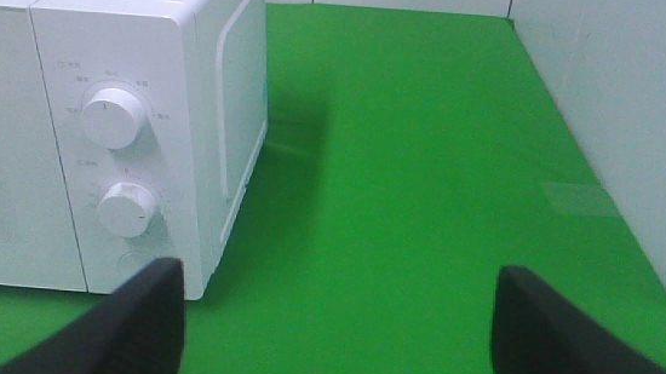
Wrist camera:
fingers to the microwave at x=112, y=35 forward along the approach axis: 27 cm
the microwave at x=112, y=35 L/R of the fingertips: left
